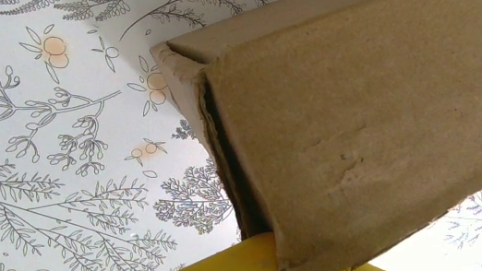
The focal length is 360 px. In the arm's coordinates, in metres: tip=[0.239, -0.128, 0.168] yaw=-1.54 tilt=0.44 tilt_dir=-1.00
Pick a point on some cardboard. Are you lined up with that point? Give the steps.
Cardboard: pixel (354, 105)
Spot straight below the gripper: (188, 123)
Gap right in the picture: about 0.019 m
Gap up in the picture: about 0.037 m
Picture right, in the arm's axes = (cos(yaw), sin(yaw)) = (cos(-1.54), sin(-1.54)) = (0.031, -1.000)
Picture up, in the arm's axes = (-sin(yaw), cos(yaw)) = (1.000, 0.031)
Move = gap right * picture right + gap up * picture up = 0.019 * (0.031, -1.000) + 0.037 * (1.000, 0.031) = (0.038, -0.018) m
Goal = tip + move = (0.239, -0.128) + (0.038, -0.018) = (0.277, -0.146) m
Distance to move = sqrt(0.038^2 + (-0.018)^2) = 0.042 m
Lined up (within 0.02 m)? 0.042 >= 0.02, so no
